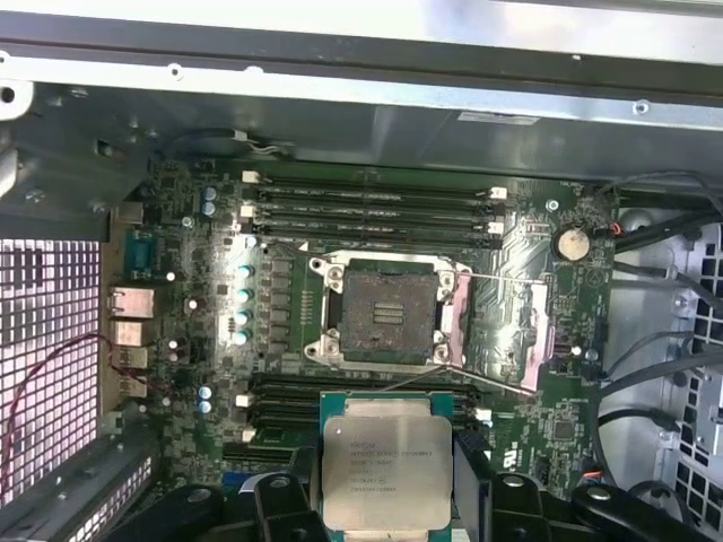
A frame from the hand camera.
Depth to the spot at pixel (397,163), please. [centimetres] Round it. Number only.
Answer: 27
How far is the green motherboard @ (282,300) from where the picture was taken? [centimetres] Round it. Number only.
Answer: 28
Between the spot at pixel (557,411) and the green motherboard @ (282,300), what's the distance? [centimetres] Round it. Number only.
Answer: 19
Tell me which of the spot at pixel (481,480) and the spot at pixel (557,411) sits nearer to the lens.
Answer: spot at pixel (481,480)
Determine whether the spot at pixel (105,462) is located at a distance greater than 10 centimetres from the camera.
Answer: yes
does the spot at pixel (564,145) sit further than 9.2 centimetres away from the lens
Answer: yes
